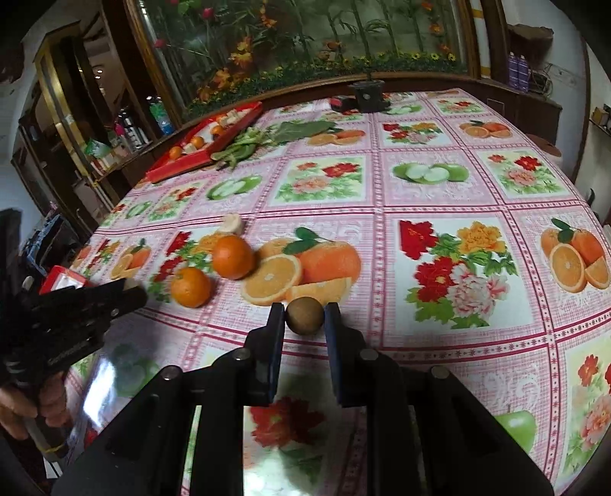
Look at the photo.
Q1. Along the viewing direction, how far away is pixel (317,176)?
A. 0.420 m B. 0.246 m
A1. B. 0.246 m

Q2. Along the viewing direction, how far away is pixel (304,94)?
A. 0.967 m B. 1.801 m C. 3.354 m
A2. A. 0.967 m

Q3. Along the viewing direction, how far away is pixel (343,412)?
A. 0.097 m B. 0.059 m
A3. A. 0.097 m

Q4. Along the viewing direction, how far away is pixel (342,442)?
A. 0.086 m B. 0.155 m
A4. A. 0.086 m

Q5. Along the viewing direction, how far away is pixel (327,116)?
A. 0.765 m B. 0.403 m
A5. B. 0.403 m

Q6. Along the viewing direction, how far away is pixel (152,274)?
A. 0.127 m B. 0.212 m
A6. B. 0.212 m

